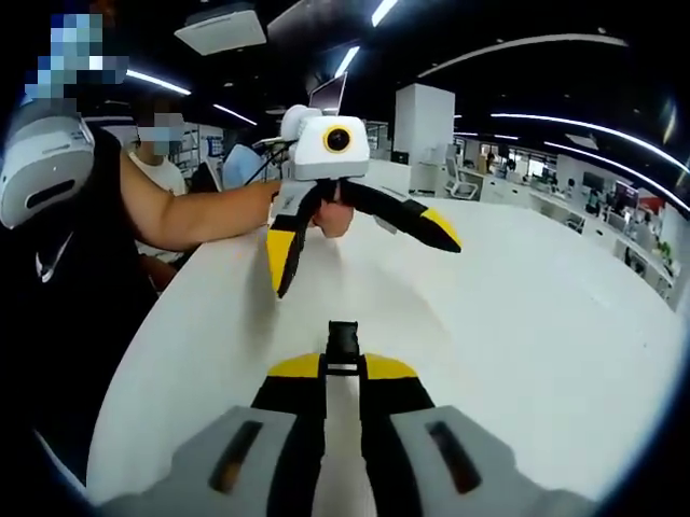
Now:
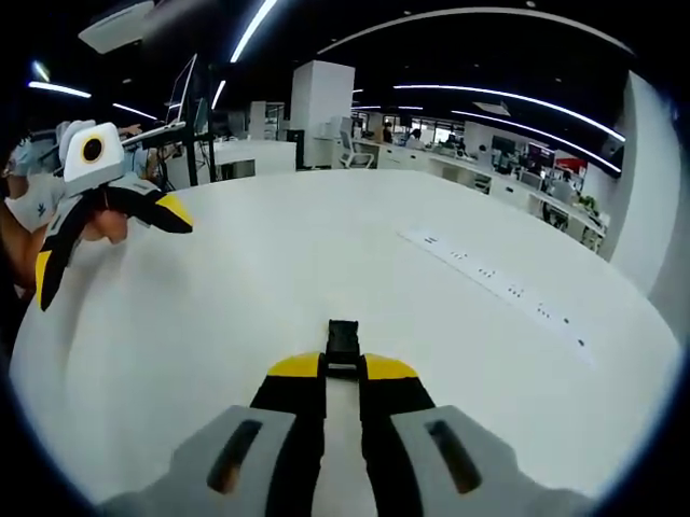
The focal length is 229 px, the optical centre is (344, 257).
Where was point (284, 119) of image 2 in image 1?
[387, 139]
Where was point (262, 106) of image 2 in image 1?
[366, 124]
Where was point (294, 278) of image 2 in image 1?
[510, 282]
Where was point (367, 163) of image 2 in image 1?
[470, 193]
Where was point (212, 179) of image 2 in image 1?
hidden
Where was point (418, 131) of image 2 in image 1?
[513, 162]
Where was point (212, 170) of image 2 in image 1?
hidden
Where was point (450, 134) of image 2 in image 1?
[543, 167]
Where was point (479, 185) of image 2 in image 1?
[571, 225]
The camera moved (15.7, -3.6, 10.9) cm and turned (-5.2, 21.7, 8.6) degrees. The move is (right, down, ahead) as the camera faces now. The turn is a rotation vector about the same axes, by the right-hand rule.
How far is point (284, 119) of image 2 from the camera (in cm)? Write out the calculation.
In image 1: (387, 139)
Lens distortion: too large to triangulate
Estimated depth: about 477.9 cm
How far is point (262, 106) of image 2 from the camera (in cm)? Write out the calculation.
In image 1: (366, 124)
Lens distortion: too large to triangulate
Estimated depth: about 445.1 cm
